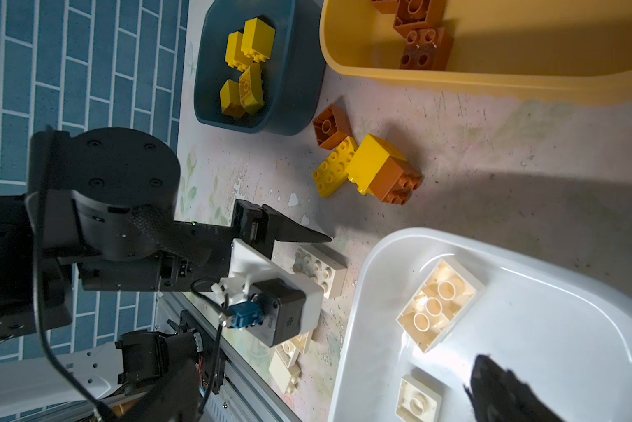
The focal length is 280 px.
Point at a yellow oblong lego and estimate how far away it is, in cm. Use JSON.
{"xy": [329, 175], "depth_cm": 30.5}
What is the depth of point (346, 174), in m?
0.30
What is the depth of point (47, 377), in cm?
33.4
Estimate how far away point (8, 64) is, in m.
0.53
